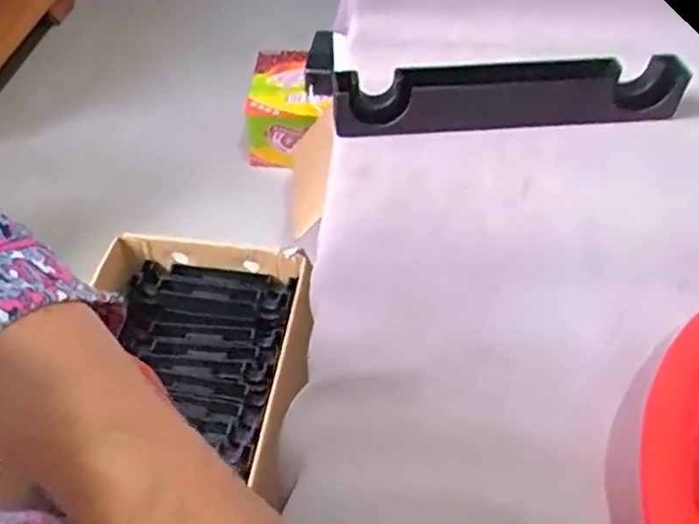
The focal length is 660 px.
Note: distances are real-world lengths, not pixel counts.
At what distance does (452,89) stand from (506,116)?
40 millimetres

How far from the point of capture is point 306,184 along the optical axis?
1.232m

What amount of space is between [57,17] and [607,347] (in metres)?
1.628

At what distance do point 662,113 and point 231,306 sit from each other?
560mm

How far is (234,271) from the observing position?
2.725ft

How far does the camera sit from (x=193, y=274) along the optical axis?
2.731ft

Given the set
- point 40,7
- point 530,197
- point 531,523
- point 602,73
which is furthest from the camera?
point 40,7

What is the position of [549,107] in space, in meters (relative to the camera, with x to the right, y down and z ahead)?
(0.116, -0.090, 0.393)

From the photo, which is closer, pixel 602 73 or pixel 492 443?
pixel 492 443

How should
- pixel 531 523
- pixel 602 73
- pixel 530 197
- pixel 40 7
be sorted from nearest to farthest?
pixel 531 523
pixel 530 197
pixel 602 73
pixel 40 7

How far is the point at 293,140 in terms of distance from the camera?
1.165 meters

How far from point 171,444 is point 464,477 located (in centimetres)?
11.6

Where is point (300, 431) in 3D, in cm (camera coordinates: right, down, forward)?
(-1.9, 6.6, 25.7)

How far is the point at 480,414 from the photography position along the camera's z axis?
0.263 metres

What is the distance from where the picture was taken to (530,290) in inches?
11.99

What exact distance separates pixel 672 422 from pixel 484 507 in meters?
0.074

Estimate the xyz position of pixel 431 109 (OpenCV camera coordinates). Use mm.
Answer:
(46, -87, 382)

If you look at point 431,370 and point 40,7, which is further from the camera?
point 40,7

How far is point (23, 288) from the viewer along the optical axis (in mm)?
217

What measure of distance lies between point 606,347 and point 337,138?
0.613 feet

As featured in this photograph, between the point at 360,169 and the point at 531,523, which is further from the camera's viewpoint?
the point at 360,169

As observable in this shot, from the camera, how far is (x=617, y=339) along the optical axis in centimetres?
28.4

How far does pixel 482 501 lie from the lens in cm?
24.5
